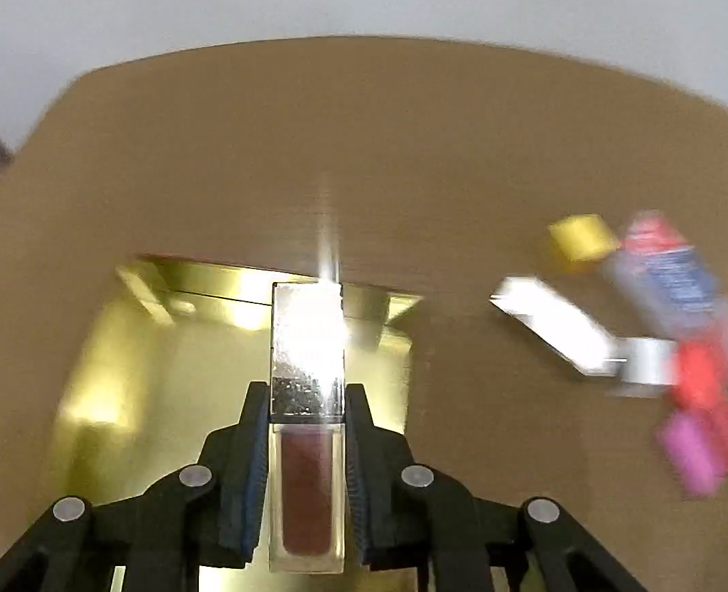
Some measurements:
- real distance the spot at pixel x=576, y=161 to the spot at pixel x=226, y=186 (cm): 29
- sensor-to-spot at pixel x=448, y=214 distance (cm): 28
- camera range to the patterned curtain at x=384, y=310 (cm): Patterned curtain not visible.
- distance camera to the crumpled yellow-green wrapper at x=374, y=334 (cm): Not in the image.
- open gold-lined tin (x, y): x=120, y=372
